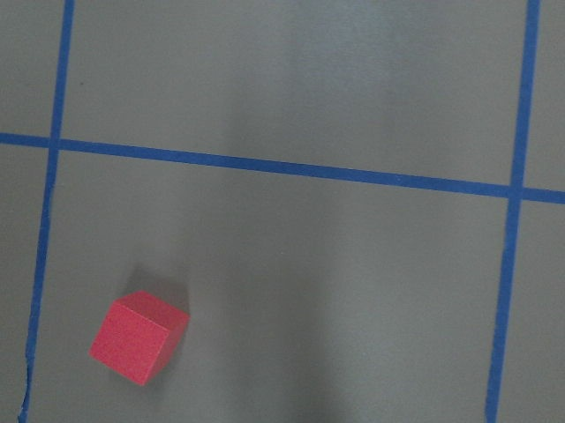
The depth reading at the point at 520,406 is 33.1 cm.
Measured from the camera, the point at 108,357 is 31.5 cm away.
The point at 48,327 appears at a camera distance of 37.4 cm.
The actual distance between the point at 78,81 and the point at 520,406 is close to 47.5 cm.
